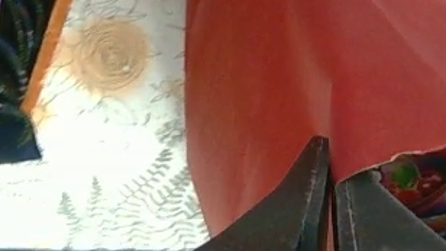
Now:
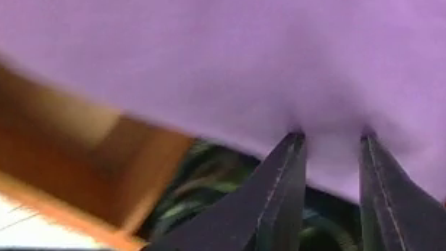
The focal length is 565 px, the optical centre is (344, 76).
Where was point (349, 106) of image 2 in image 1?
out of view
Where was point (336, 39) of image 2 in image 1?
out of view
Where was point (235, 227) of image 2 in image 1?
on the gripper
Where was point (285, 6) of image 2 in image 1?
out of view
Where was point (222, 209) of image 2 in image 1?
on the gripper
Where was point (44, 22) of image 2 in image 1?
out of view
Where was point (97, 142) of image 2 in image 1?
out of view
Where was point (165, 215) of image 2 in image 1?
out of view
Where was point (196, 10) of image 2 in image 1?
out of view
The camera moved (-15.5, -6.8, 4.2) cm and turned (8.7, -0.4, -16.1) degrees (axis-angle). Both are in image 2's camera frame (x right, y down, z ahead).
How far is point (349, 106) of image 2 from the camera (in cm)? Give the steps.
Match in image 1: out of view, so can't triangulate
Depth ~ 14.5 cm
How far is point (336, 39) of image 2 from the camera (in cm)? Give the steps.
Match in image 1: out of view, so can't triangulate
Depth ~ 14.1 cm
